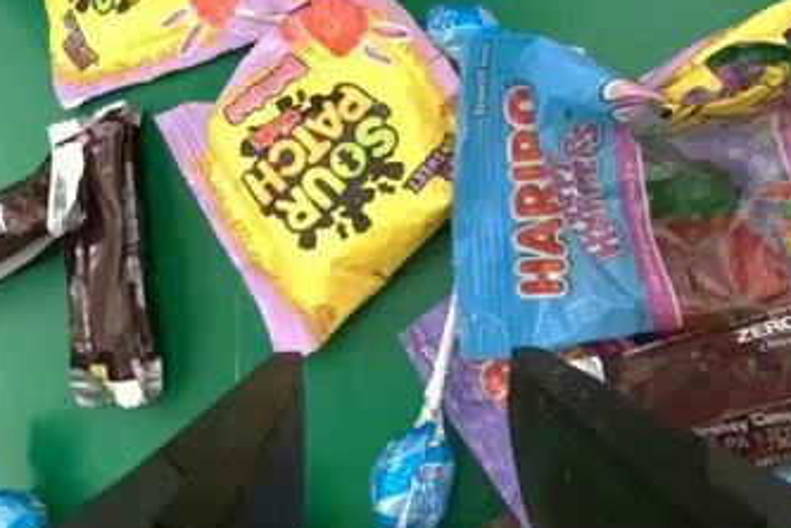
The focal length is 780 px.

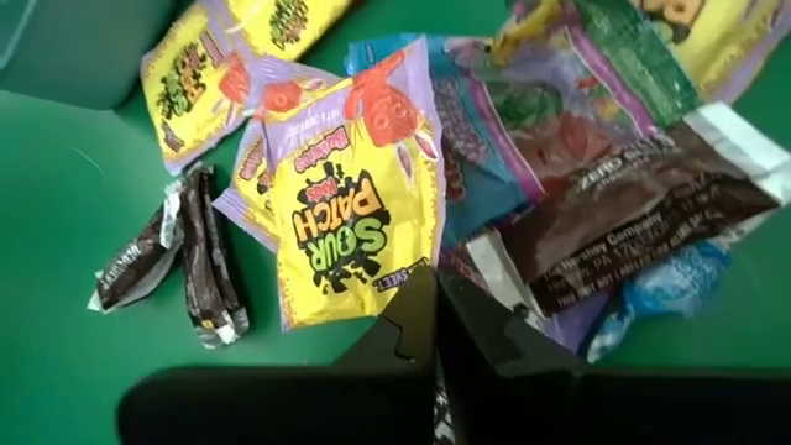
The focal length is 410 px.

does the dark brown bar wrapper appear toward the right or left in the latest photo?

right

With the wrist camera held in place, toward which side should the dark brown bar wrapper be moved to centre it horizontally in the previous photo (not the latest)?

right

